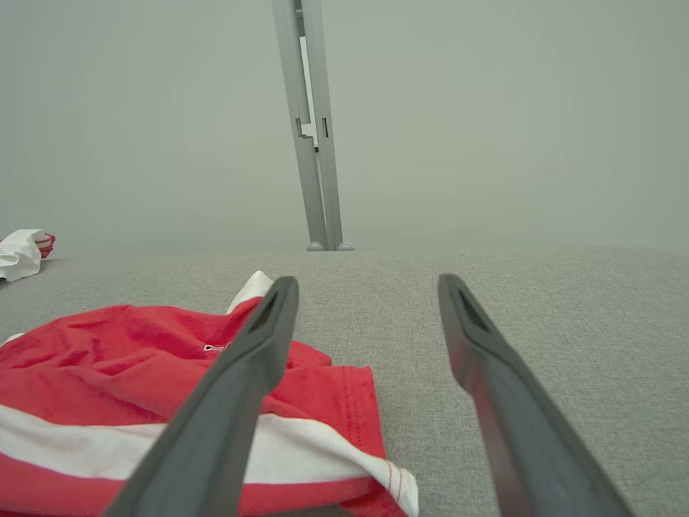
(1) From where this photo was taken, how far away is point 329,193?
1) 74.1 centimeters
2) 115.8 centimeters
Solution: 1)
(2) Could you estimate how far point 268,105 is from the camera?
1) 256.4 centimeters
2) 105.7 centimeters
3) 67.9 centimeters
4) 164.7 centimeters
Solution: 3)
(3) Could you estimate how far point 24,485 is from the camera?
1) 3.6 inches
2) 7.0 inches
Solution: 2)
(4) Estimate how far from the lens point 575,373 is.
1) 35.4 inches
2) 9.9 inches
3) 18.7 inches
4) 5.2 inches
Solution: 2)
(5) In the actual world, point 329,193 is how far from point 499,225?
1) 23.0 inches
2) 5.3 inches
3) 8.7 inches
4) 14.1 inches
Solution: 4)
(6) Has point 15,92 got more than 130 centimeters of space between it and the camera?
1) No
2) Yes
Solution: 1)
